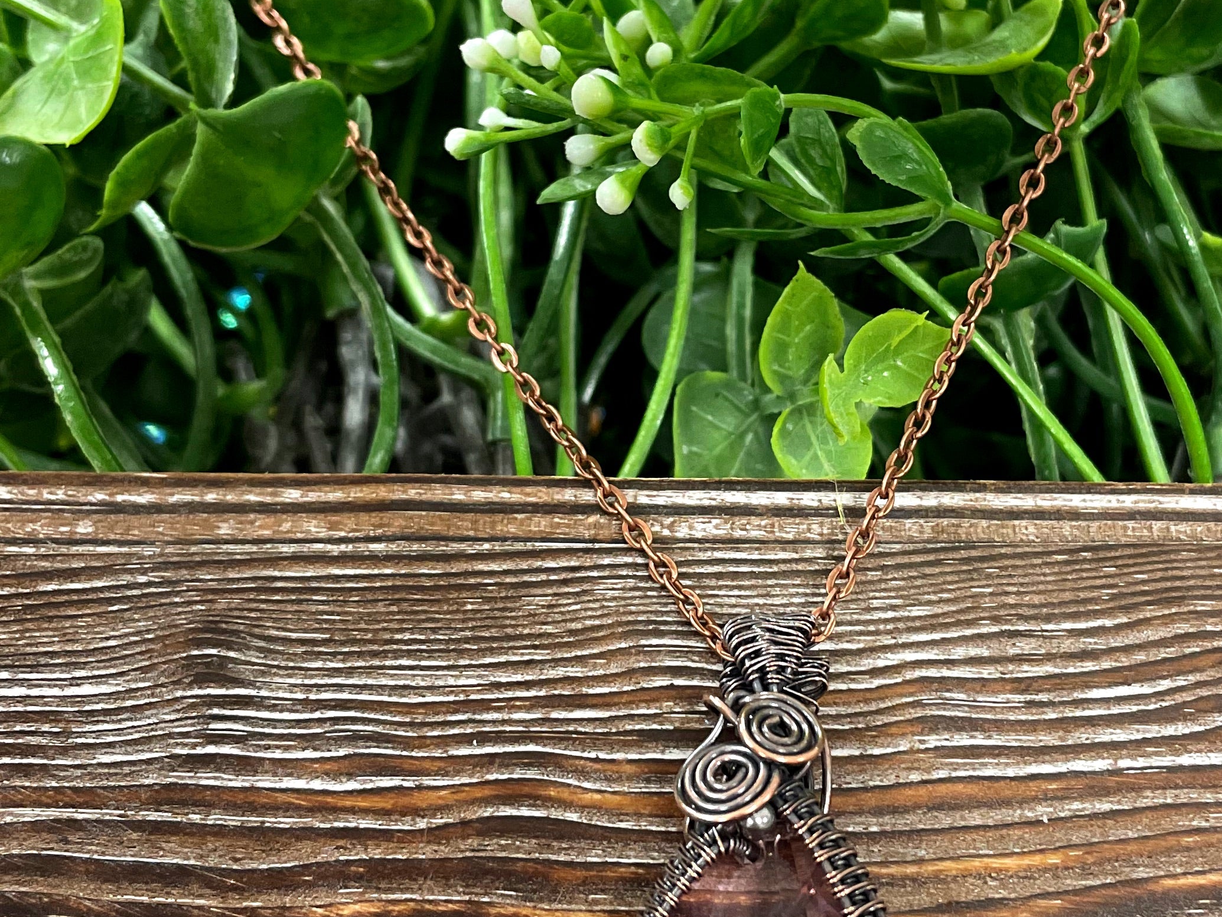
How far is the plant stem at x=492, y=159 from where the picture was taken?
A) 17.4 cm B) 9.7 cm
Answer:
A) 17.4 cm
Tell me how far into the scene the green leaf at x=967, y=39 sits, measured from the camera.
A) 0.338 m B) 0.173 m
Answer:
B) 0.173 m
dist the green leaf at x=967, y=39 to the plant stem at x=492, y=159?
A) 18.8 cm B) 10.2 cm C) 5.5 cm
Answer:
C) 5.5 cm
